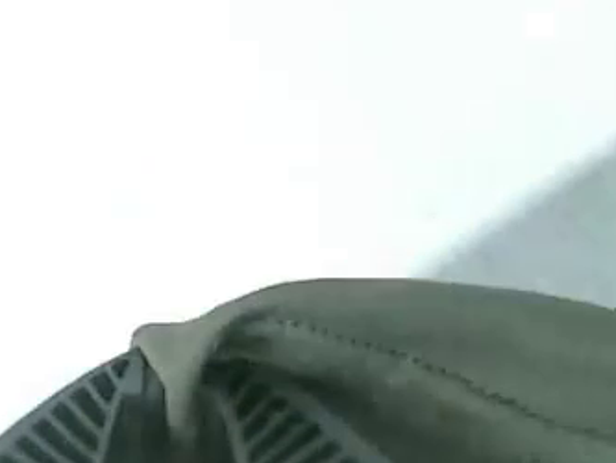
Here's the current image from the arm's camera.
[request] Depth reading at point (141, 132), in centimetres? A rough figure will do. Leave out the unit.
[reply] 52
[request] Estimate the distance between the camera and point (430, 139). Use centimetres. A rough figure will do. Leave out the unit.
[reply] 58
[request] what is distance of point (513, 234) to the camera
Use centimetres. A rough figure will do. Leave out the unit.
[reply] 57
[request] Point (539, 213) — depth, in centimetres? A rough figure will do. Leave out the unit.
[reply] 57
[request] Quick one: depth of point (265, 202), in centimetres? A rough figure will do. Leave out the unit.
[reply] 56
[request] If you stretched a string from point (137, 39) straight to point (513, 234), how long would it be, in centimetres? A rough figure will do. Leave out the unit.
[reply] 28
